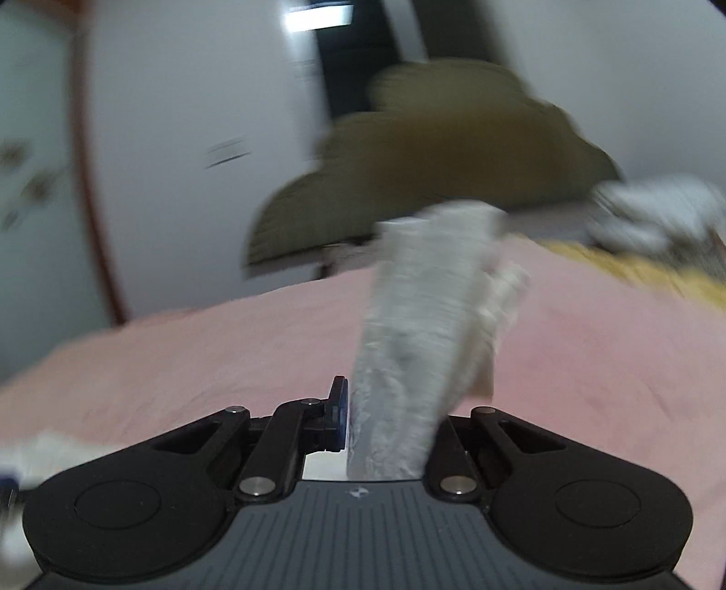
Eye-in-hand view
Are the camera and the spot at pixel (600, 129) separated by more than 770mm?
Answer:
Yes.
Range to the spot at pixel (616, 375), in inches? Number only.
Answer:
9.9
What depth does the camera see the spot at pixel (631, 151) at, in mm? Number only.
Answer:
1285
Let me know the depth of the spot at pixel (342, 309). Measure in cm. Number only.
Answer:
57.7
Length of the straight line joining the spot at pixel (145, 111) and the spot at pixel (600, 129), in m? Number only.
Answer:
2.210
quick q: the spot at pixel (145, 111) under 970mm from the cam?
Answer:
No.
